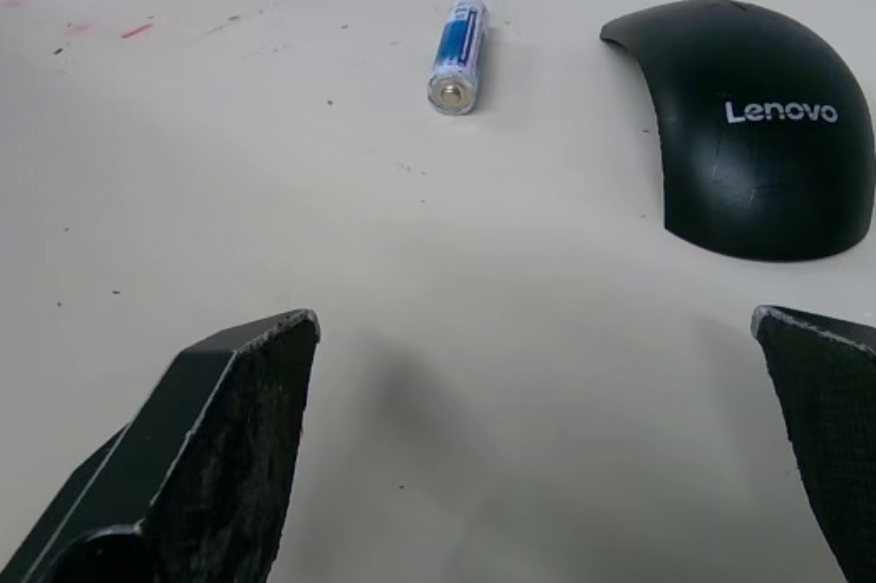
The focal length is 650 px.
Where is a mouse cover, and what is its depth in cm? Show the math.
Location: (759, 128)
Endpoints: (661, 158), (861, 90)
Span in pixels = sqrt((861 - 661)**2 + (158 - 90)**2) = 211 px
Actual span ~ 5.1 cm
Distance = focal length * actual span / span in pixels = 650 * 5.1 / 211 = 15.7 cm
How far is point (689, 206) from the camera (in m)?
0.150
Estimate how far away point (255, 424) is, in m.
0.074
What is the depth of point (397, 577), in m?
0.097
